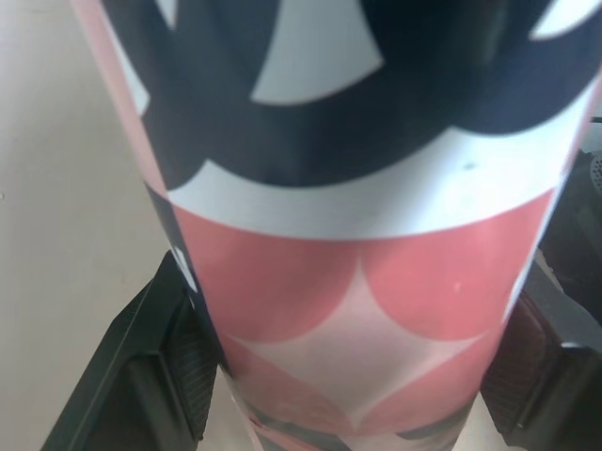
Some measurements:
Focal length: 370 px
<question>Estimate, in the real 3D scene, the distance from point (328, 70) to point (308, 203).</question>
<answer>about 0.016 meters</answer>
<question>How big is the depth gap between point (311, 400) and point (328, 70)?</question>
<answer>about 0.022 meters</answer>
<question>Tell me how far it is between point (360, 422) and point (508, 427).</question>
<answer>about 0.026 meters</answer>
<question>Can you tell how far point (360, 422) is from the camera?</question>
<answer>about 0.061 meters</answer>
